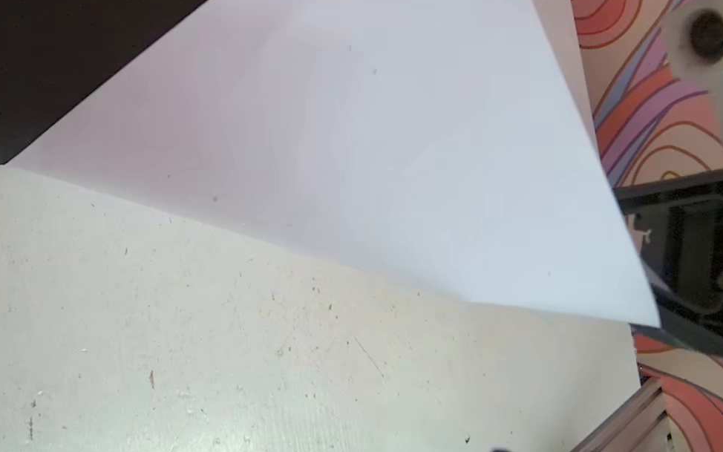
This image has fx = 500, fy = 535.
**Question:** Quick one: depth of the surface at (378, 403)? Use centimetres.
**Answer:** About 41.2cm

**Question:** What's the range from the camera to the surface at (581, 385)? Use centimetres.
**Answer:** About 65.5cm

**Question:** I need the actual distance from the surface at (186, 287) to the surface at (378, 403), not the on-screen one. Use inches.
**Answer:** About 7.4in

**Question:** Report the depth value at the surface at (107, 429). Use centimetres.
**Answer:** About 25.2cm

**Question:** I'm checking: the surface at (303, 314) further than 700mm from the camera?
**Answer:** Nope

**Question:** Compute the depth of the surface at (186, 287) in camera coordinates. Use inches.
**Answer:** About 11.6in

